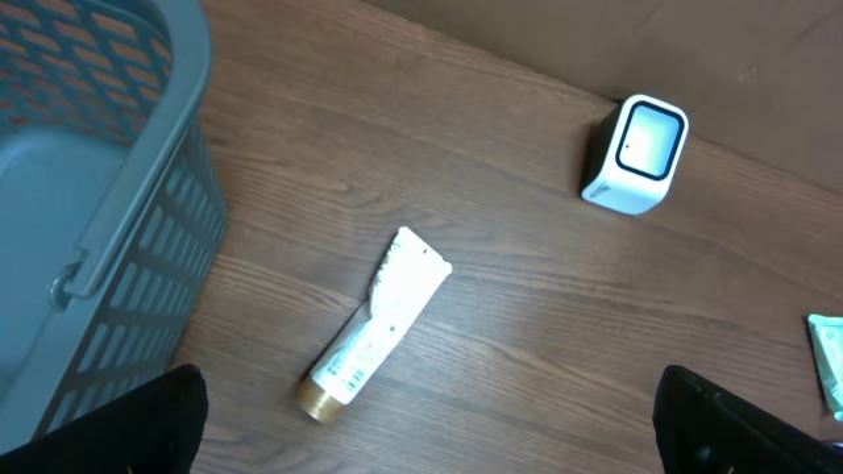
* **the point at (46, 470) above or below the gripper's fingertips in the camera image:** below
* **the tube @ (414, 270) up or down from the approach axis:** down
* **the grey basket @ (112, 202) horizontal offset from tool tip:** left by 14.3 cm
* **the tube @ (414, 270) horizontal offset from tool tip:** left by 1.1 cm
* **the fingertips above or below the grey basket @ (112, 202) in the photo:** below
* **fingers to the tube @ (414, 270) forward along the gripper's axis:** 33.1 cm
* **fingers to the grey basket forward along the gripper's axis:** 11.1 cm
